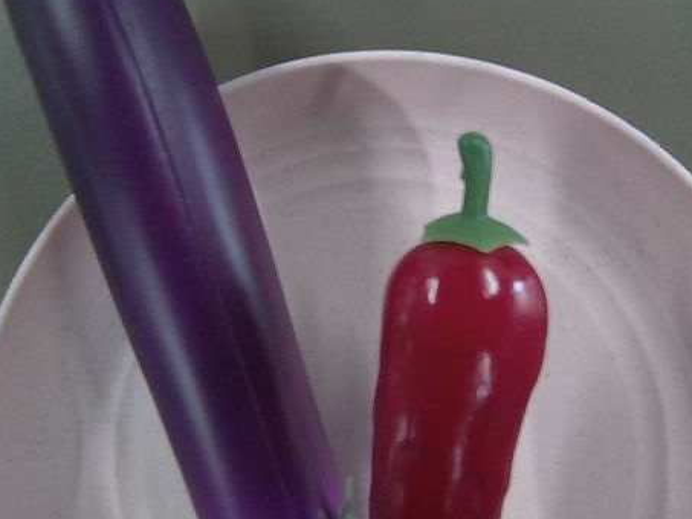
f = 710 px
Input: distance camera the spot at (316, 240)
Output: ~8.6 inches.
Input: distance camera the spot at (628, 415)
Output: ~7.9 inches.
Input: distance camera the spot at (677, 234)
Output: ~7.3 inches.
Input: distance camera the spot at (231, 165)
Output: ~7.0 inches.
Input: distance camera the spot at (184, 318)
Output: ~6.7 inches.
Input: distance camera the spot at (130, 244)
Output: ~6.7 inches.
